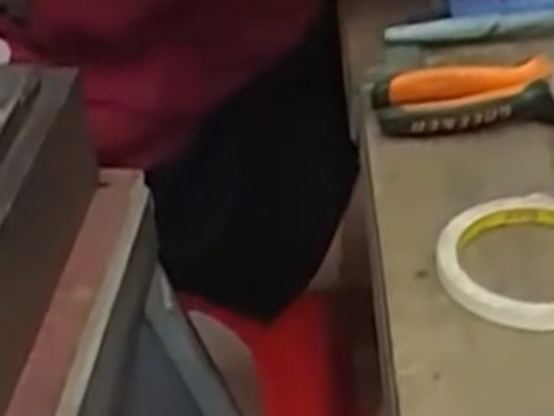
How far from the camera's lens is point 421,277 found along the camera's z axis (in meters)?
0.547

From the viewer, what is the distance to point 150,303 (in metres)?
0.716

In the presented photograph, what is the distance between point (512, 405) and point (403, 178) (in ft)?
0.548

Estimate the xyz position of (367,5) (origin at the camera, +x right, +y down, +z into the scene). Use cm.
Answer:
(6.4, -14.3, 79.7)

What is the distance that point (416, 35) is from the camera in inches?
28.77

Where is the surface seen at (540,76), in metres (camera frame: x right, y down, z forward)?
(0.153, -0.077, 0.644)

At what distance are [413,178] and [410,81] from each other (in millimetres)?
89

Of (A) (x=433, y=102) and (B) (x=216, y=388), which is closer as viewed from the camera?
(A) (x=433, y=102)

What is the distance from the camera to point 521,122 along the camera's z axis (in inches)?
25.40

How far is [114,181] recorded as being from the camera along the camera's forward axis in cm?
68.4

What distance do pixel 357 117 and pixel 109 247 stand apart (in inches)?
6.72

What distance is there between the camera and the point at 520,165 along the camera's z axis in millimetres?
614

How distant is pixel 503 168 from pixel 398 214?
0.079 metres

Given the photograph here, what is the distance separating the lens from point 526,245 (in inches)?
22.07

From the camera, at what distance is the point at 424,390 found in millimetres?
480

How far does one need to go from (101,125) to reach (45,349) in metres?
0.405

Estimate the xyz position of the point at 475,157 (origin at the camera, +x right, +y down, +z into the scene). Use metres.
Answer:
(0.110, -0.028, 0.617)

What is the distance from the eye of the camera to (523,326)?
0.510m

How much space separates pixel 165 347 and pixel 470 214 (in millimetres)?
259
